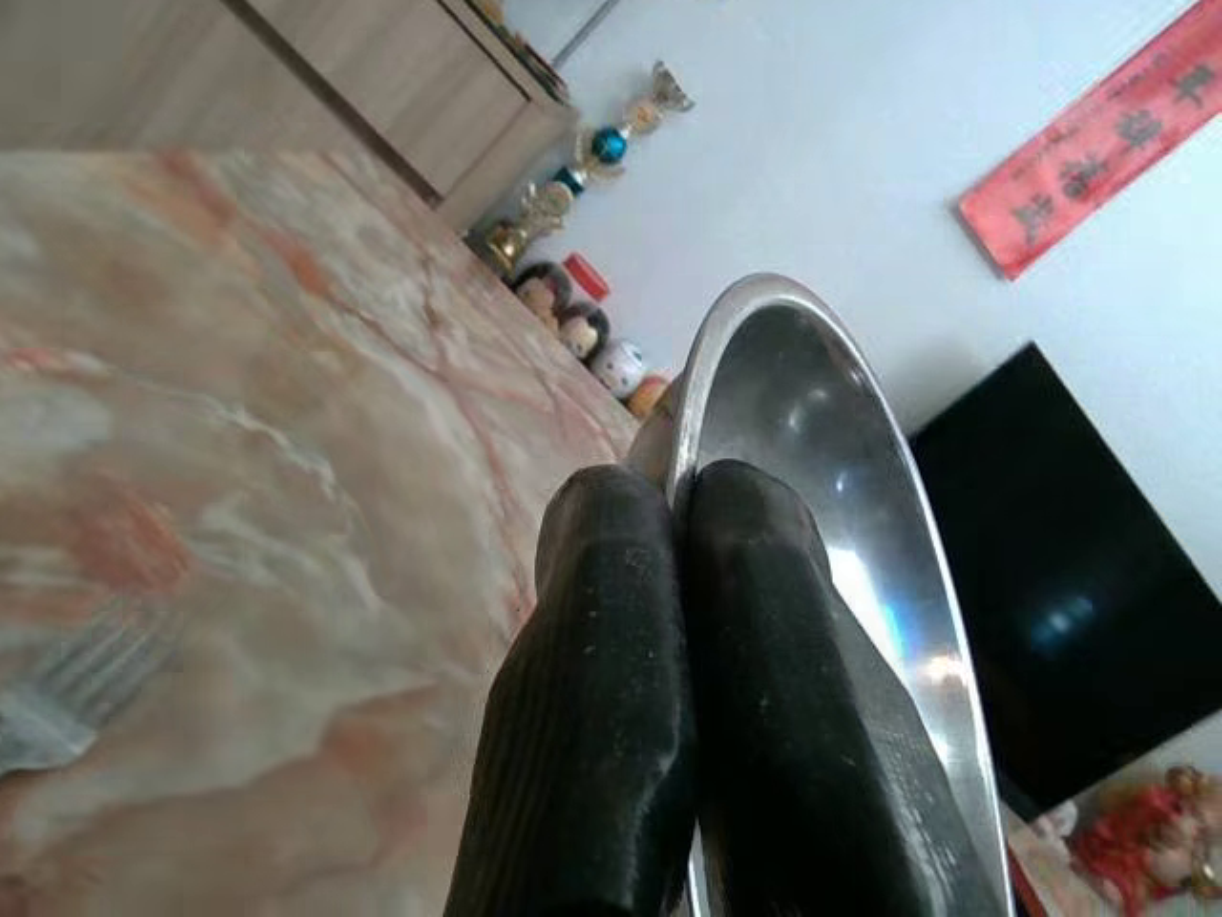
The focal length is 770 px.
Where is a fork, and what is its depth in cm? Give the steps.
Location: (58, 705)
Endpoints: (54, 650), (108, 719)
Apparent size = √((108 - 54)² + (719 - 650)²) = 88 px
Physical size ≈ 2.4 cm
Distance from the camera = focal length × physical size / apparent size = 770 × 2.4 / 88 = 21.0 cm
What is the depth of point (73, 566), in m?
0.22
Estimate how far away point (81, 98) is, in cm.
87.4
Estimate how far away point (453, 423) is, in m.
0.50
